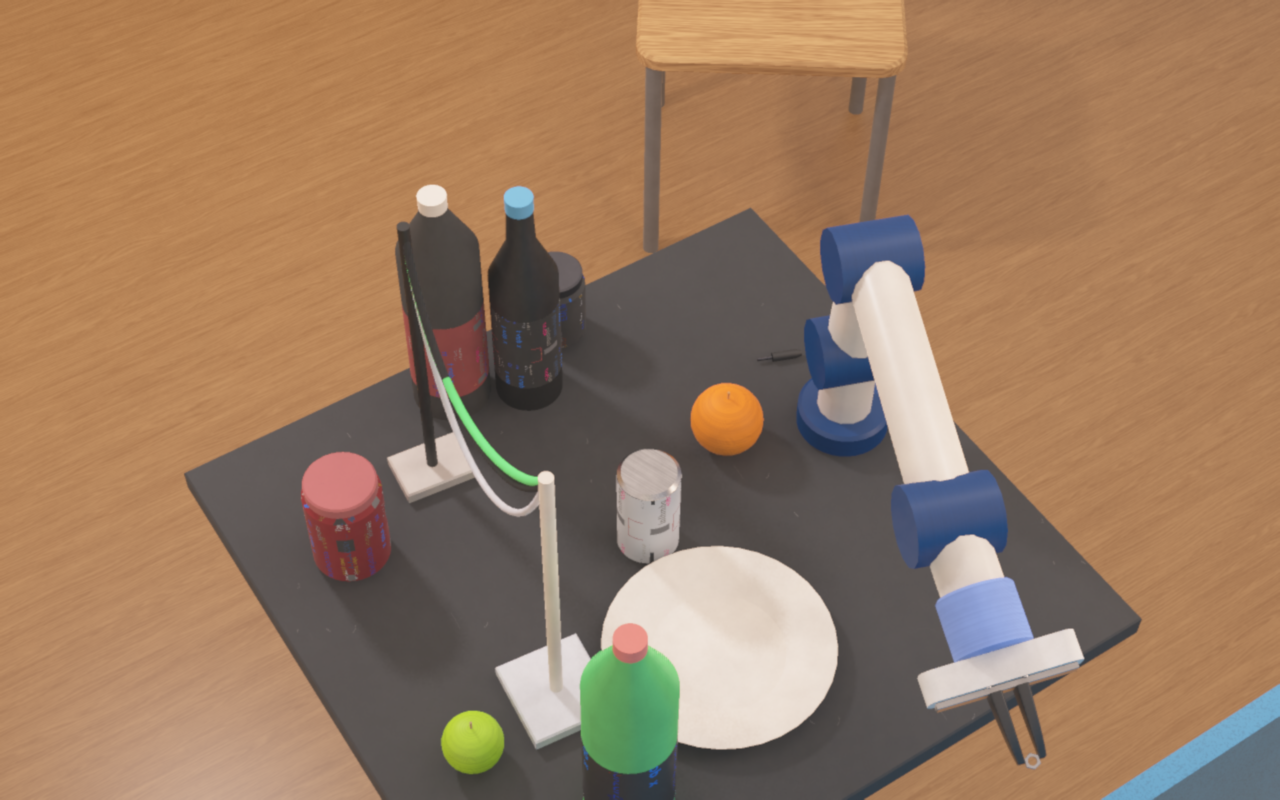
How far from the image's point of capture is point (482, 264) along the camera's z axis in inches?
136.38

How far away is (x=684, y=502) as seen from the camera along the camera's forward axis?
2.110 meters

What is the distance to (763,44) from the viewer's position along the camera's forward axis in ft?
10.327

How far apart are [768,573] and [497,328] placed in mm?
393

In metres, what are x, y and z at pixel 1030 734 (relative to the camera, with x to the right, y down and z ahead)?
(0.347, 0.297, 1.728)

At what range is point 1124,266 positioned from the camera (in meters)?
3.474

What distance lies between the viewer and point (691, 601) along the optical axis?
2.025 m

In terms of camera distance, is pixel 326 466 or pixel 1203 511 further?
pixel 1203 511

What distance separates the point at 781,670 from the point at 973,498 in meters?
0.325

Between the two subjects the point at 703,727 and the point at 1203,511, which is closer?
the point at 703,727

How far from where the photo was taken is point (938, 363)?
332.8cm

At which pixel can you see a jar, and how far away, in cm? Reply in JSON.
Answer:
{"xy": [346, 516], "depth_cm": 195.2}

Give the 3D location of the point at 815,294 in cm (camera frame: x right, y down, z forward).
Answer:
(20.8, -12.5, 230.2)

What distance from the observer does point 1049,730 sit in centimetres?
288.2

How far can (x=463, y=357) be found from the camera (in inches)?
82.74

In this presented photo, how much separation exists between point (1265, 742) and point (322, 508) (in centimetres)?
93.3

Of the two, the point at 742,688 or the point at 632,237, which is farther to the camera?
the point at 632,237

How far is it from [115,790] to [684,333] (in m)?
1.168
